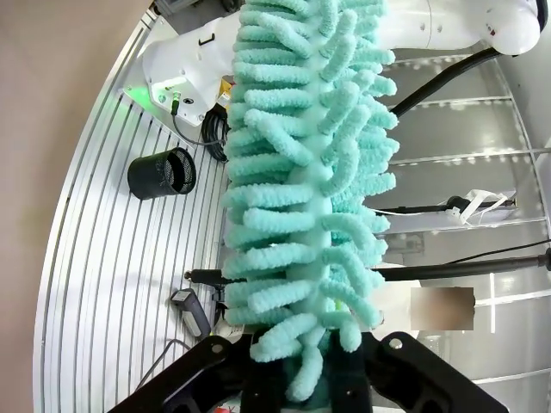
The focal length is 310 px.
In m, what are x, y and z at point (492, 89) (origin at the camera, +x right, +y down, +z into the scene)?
(2.000, -1.126, 2.215)

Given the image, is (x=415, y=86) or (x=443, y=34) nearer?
(x=443, y=34)

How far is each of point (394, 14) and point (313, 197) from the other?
0.448 m

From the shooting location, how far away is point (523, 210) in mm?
1893

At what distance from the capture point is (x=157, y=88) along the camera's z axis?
21.58 inches

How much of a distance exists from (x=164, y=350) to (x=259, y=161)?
57.8 centimetres

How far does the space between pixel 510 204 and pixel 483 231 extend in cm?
120.9

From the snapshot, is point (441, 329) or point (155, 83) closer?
point (155, 83)

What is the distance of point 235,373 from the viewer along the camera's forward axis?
9.2cm

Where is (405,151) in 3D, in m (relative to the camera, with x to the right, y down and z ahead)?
(1.071, -0.489, 2.381)

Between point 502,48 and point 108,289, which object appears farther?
point 108,289

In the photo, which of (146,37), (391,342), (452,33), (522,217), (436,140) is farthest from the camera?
(436,140)

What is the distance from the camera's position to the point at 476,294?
6.282 feet

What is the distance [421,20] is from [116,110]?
1.762ft

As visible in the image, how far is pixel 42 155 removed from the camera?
0.799 feet

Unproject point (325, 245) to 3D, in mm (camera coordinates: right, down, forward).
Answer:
(16, 11, 101)

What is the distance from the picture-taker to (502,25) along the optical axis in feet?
1.004

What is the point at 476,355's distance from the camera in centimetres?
177.4

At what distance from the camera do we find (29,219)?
22.8 centimetres

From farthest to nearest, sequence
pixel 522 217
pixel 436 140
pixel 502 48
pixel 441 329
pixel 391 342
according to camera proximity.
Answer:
pixel 436 140 > pixel 522 217 > pixel 441 329 > pixel 502 48 > pixel 391 342

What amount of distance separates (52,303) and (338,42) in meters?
0.470

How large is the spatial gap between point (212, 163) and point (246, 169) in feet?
2.246

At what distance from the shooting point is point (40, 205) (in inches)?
9.50
